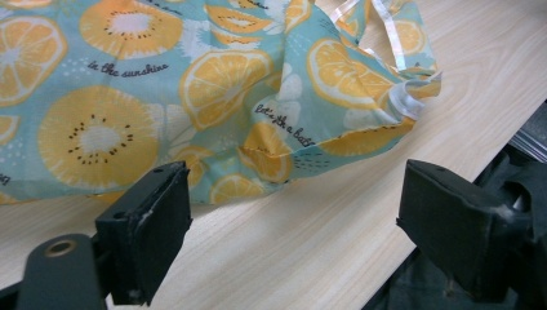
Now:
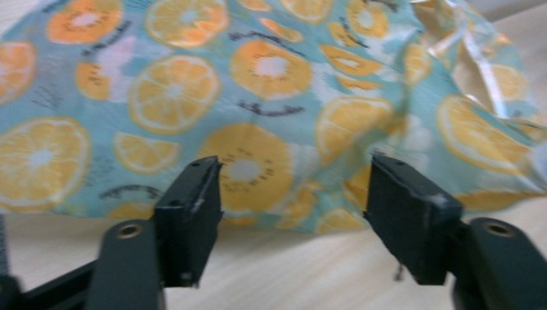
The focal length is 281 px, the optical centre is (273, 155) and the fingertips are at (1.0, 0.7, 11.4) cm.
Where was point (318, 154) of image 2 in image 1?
[185, 114]
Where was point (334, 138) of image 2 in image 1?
[202, 95]
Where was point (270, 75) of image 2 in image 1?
[129, 33]
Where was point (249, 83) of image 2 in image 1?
[103, 42]
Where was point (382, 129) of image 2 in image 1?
[269, 85]
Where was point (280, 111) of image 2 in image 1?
[139, 70]
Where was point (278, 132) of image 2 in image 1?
[136, 93]
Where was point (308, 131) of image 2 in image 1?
[173, 89]
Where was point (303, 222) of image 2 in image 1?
[195, 194]
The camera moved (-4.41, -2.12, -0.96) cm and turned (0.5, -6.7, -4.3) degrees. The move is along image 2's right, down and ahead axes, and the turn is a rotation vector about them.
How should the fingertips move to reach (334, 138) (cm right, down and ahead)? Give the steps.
In image 1: (202, 95)
Lens distortion: small
Corrected for the turn = (202, 95) rotated by (-0.5, 6.7, 4.3) degrees = (241, 95)
Disparity in x = 241 - 334 = -93 px
Pixels from centre = 241 - 273 = -32 px
Depth = (focal length · move right - pixels from centre · move ahead) / disparity = (281 · (-4.41) - (-32) · (-0.96)) / (-93) = (-1239.21 - 30.72) / (-93) = -1269.93 / (-93) = 13.7 cm
Right of the camera = (x - centre x) · depth / focal length = (334 - 273) · 13.7 / 281 = 3.0 cm
Down from the camera = (y - centre y) · depth / focal length = (138 - 155) · 13.7 / 281 = -0.8 cm
From the fingertips = (right, down, depth) - fingertips = (3.0, -0.8, 13.7) - (1.0, 0.7, 11.4) = (2.0, -1.5, 2.3) cm
Would closing now pinch that exact spot? no
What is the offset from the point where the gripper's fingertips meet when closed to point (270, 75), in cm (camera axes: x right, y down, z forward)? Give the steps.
In image 1: (129, 33)
Lens distortion: small
Corrected for the turn = (129, 33) rotated by (-0.5, 6.7, 4.3) degrees = (177, 33)
Disparity in x = 177 - 270 = -93 px
Pixels from centre = 177 - 273 = -96 px
Depth = (focal length · move right - pixels from centre · move ahead) / disparity = (281 · (-4.41) - (-96) · (-0.96)) / (-93) = (-1239.21 - 92.16) / (-93) = -1331.37 / (-93) = 14.3 cm
Right of the camera = (x - centre x) · depth / focal length = (270 - 273) · 14.3 / 281 = -0.2 cm
Down from the camera = (y - centre y) · depth / focal length = (75 - 155) · 14.3 / 281 = -4.1 cm
From the fingertips = (right, down, depth) - fingertips = (-0.2, -4.1, 14.3) - (1.0, 0.7, 11.4) = (-1.2, -4.8, 2.9) cm
Would closing now pinch that exact spot? no
